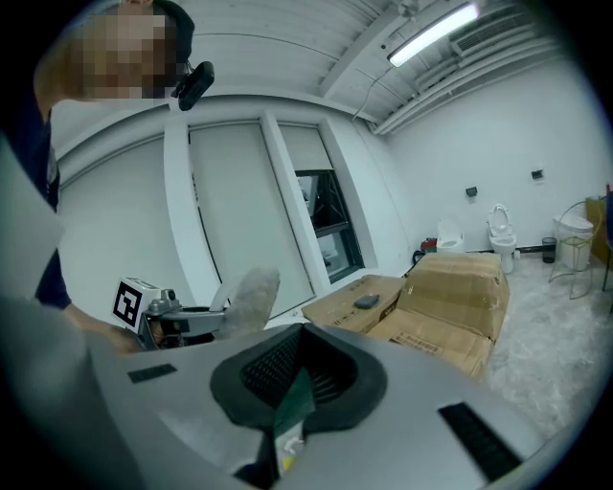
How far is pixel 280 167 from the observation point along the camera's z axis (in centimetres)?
125.7

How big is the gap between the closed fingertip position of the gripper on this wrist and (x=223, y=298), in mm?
148

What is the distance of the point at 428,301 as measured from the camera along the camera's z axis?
633 millimetres

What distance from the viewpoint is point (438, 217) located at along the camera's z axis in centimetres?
190.5

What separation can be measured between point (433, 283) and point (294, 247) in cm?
113.8

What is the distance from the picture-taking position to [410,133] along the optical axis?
1782mm

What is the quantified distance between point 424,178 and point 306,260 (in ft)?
7.962

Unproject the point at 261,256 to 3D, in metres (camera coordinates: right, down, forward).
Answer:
(-0.400, 0.065, 1.248)

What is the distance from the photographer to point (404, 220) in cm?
204.5

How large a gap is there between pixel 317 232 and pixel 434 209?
208.9 centimetres

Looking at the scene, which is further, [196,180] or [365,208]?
[365,208]

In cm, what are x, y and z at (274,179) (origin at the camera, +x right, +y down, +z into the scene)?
(-32.7, -69.5, 135.0)

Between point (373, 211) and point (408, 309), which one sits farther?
point (373, 211)

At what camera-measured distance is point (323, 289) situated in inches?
51.41

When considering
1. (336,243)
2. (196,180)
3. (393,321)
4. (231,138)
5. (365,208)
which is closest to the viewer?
(393,321)

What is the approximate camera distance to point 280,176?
4.247ft

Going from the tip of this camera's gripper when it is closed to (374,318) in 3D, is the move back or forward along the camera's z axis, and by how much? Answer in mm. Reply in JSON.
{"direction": "forward", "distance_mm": 620}

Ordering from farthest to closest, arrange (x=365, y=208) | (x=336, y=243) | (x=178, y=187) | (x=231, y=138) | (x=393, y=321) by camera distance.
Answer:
1. (x=336, y=243)
2. (x=365, y=208)
3. (x=231, y=138)
4. (x=178, y=187)
5. (x=393, y=321)

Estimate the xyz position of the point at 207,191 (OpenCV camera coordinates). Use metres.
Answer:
(-0.862, -0.492, 1.060)

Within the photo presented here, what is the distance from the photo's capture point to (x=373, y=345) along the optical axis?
6.7cm

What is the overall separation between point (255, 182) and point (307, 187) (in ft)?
2.350

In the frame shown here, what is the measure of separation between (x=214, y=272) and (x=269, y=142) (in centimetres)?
134.0

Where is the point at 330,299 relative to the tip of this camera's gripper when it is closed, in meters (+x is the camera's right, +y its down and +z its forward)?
(0.189, 0.333, 0.957)

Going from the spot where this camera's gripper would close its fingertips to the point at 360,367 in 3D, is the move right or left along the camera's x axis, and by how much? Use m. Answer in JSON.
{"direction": "right", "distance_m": 0.033}

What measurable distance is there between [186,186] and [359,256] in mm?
1980

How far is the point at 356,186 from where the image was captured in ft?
5.267
